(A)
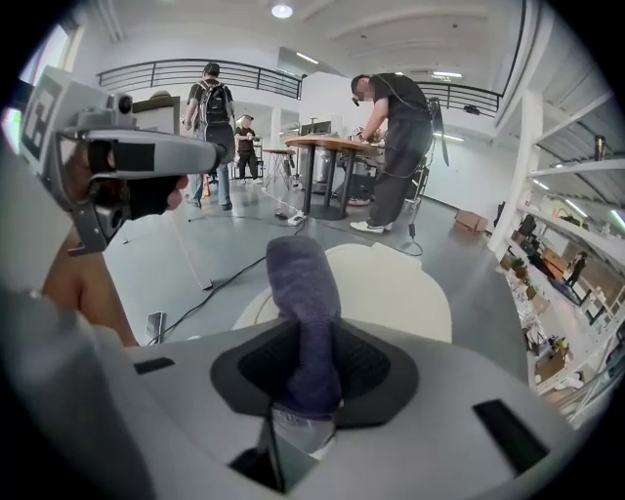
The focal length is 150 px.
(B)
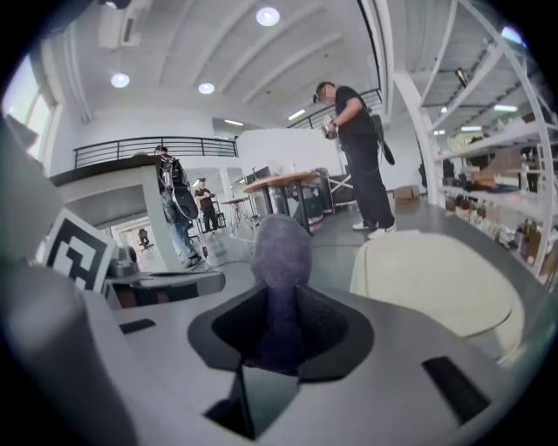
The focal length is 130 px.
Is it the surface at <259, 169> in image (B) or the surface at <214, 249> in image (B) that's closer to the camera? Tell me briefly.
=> That's the surface at <214, 249> in image (B).
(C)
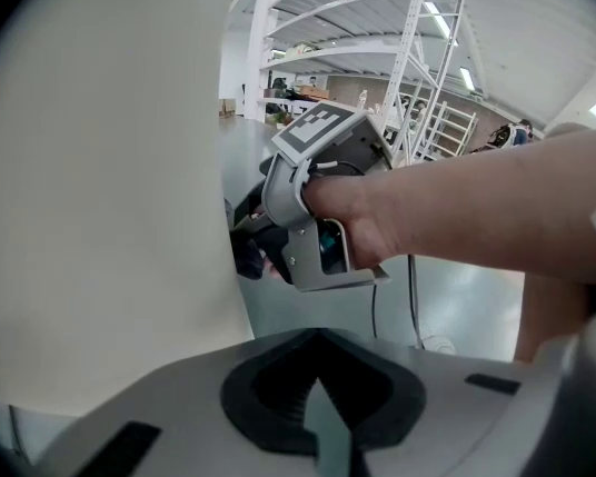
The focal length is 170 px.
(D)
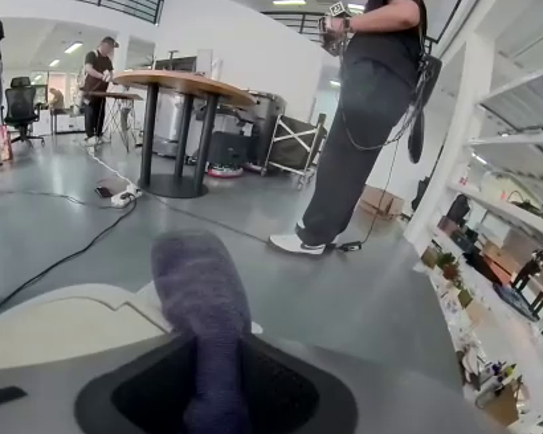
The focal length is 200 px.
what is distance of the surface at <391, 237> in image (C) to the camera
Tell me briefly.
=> Maybe 0.10 m.
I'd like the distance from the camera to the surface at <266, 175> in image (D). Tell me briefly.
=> Roughly 2.75 m from the viewpoint.
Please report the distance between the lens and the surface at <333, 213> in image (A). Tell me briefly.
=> I'd say 1.69 m.
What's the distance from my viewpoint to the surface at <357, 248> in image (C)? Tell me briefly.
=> 0.11 m, roughly.
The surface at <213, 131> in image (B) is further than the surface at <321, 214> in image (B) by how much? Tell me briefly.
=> The surface at <213, 131> in image (B) sits 2.29 m further back.
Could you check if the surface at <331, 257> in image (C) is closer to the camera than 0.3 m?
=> Yes.
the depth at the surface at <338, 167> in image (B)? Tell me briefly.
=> About 3.05 m.
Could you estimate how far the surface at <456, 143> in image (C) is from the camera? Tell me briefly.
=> It's 3.41 m away.
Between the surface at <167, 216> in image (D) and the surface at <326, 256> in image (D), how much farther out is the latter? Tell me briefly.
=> Roughly 0.20 m.
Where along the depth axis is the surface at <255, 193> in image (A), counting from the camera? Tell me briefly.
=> About 2.34 m from the camera.
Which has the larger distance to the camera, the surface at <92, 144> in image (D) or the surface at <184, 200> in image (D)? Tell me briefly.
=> The surface at <92, 144> in image (D), it's more distant.
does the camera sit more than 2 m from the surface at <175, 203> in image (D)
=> No.
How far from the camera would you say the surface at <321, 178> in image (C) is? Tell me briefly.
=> The surface at <321, 178> in image (C) sits about 0.12 m away.
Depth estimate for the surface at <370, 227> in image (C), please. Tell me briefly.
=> I'd say 0.11 m.
